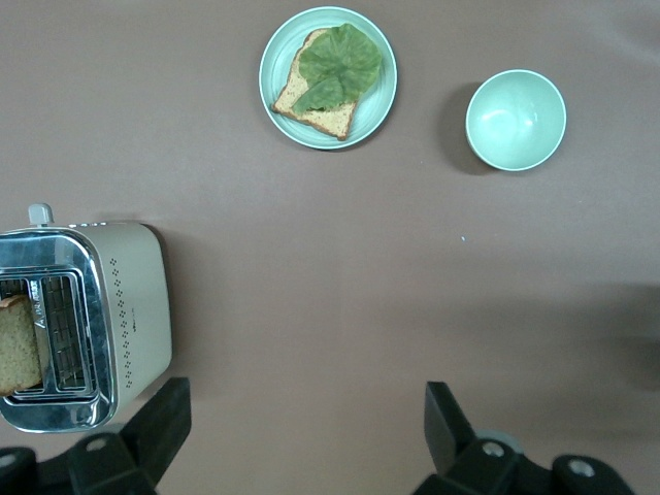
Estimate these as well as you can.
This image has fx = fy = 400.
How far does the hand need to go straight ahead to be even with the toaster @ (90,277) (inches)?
11.8 inches in the pointing direction.

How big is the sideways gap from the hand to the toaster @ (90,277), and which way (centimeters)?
My estimate is 27.4 centimeters left.

